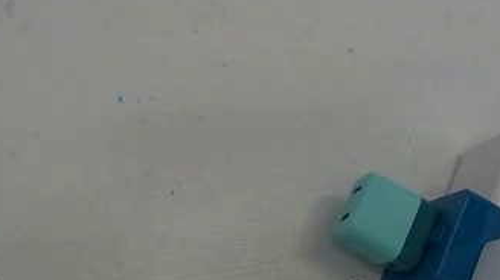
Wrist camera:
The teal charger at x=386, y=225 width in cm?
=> 4.6 cm.
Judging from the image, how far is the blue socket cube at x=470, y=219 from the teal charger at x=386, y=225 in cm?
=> 4.2 cm.
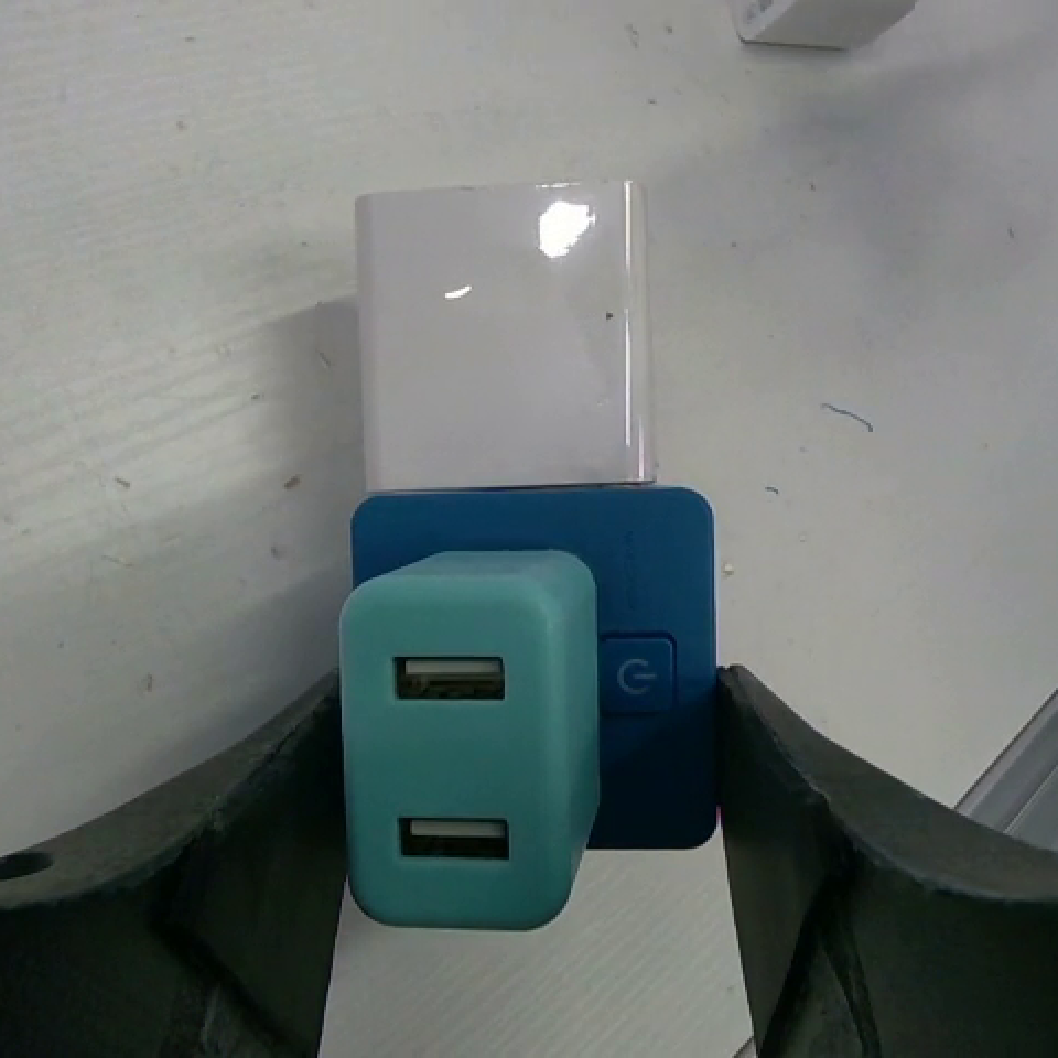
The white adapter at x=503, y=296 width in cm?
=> 4.9 cm.
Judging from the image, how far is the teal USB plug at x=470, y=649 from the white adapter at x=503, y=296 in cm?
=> 6.8 cm.
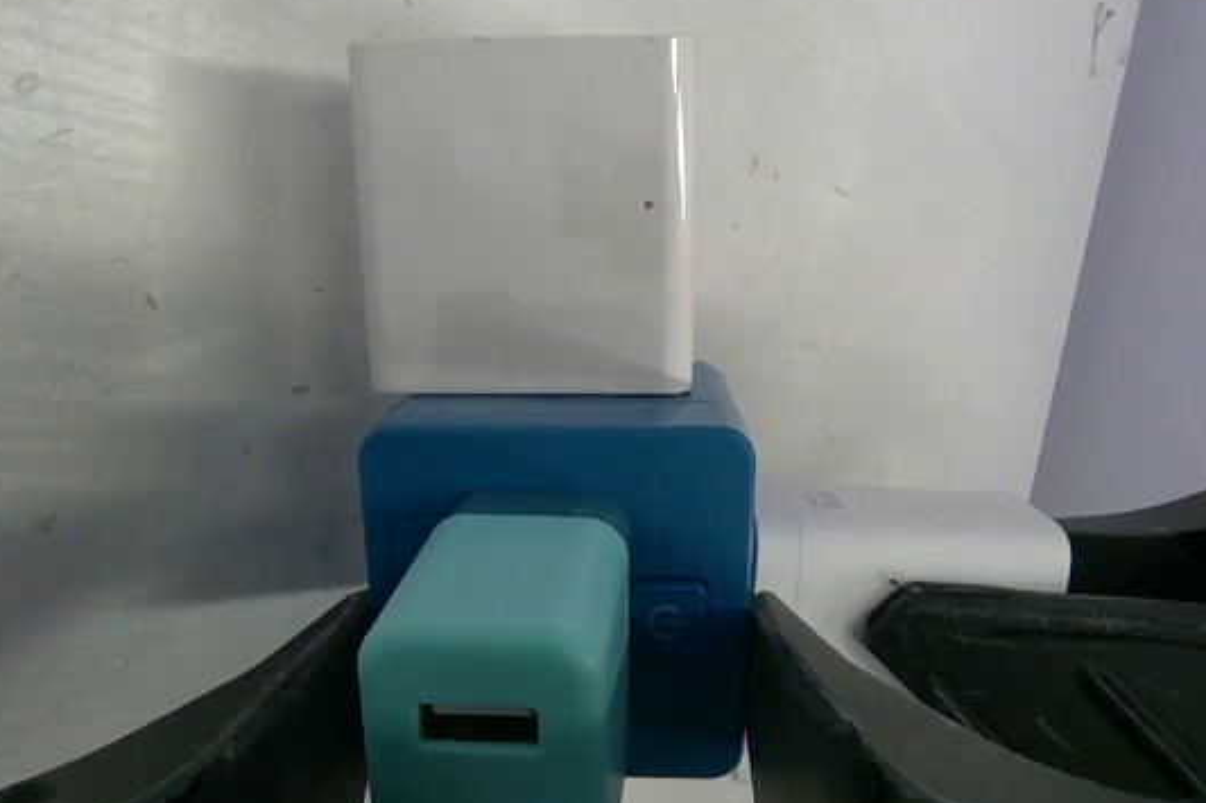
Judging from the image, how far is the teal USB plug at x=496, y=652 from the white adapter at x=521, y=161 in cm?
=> 7.6 cm.
